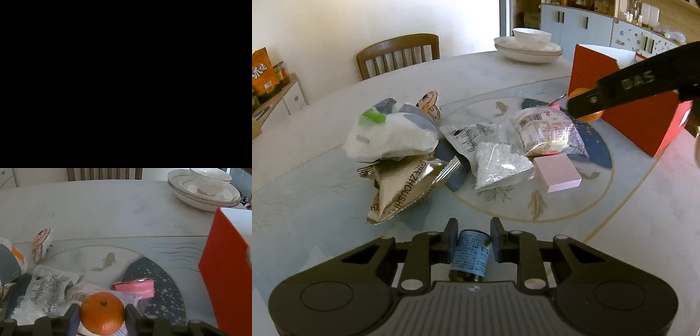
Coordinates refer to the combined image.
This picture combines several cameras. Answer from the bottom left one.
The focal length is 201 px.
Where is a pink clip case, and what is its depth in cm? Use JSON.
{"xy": [136, 286], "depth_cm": 23.4}
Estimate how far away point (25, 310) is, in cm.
23.3
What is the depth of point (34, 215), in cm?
40.1
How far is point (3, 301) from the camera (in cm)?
24.3
